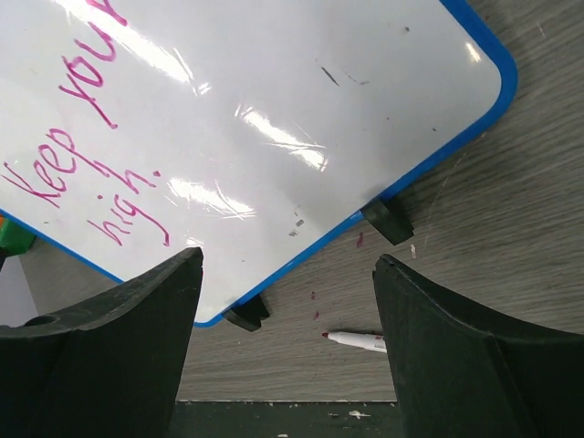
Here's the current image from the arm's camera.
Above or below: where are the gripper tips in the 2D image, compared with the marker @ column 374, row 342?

Above.

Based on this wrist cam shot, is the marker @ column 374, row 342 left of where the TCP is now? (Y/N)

N.

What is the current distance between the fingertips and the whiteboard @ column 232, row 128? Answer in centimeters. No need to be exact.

8

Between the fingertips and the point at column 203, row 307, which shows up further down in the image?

The point at column 203, row 307.

